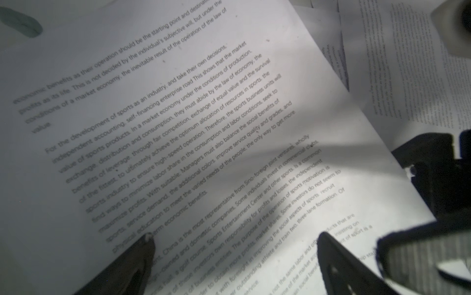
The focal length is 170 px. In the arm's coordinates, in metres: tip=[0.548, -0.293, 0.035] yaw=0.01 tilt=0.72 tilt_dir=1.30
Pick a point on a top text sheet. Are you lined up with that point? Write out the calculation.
Top text sheet: at (178, 115)
Where the gripper would land, going straight down: (228, 235)
Gap right in the picture ≈ -0.035 m
Gap up in the picture ≈ 0.074 m
Picture right, in the arm's axes = (cos(yaw), sin(yaw)) = (cos(0.01), sin(0.01)) = (1.000, 0.010)
Picture up, in the arm's axes = (-sin(yaw), cos(yaw)) = (-0.010, 1.000)
Move = gap right × picture right + gap up × picture up = -0.035 × (1.000, 0.010) + 0.074 × (-0.010, 1.000) = (-0.036, 0.074) m
Target = tip + move = (0.548, -0.293) + (-0.036, 0.074) = (0.512, -0.219) m
Distance to move = √((-0.036)² + 0.074²) = 0.082 m
Lined up (within 0.02 m)? 0.082 ≥ 0.02, so no
